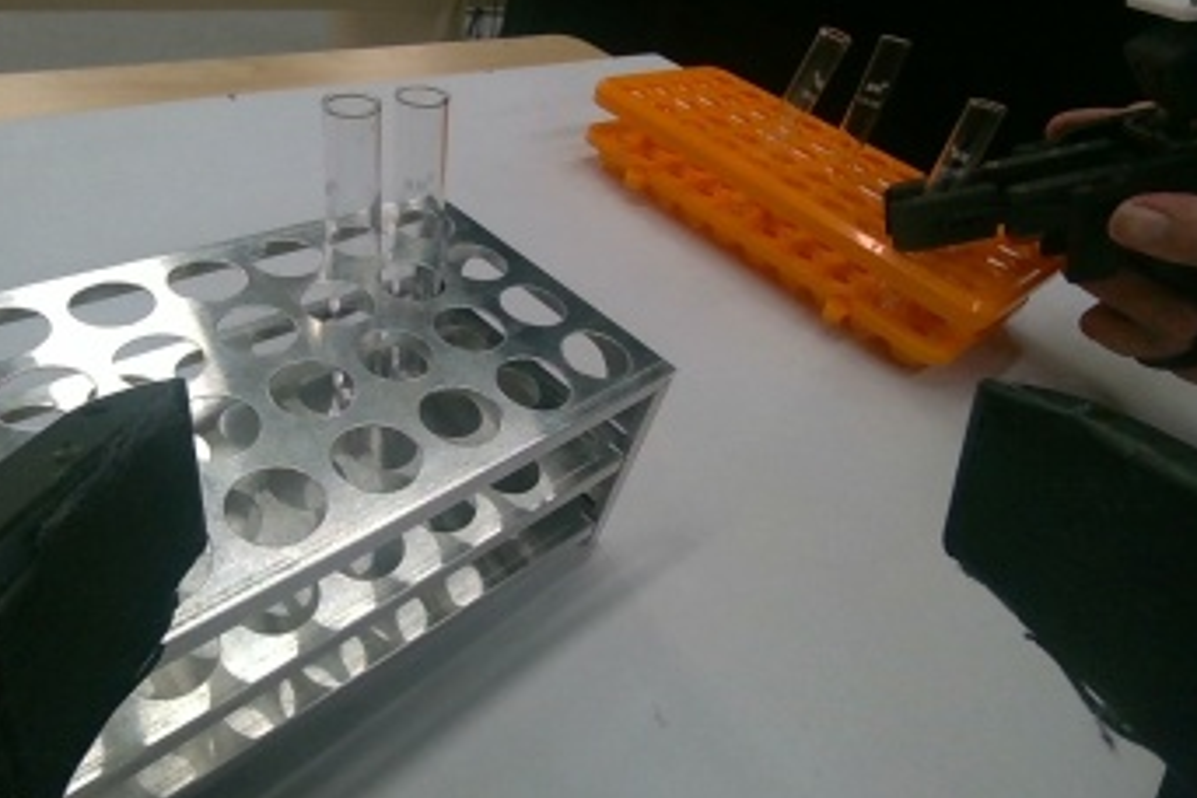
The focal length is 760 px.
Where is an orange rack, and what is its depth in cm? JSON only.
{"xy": [747, 169], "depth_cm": 38.7}
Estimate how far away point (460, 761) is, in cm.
18.8
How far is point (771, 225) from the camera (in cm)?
40.2
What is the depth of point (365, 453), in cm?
16.1
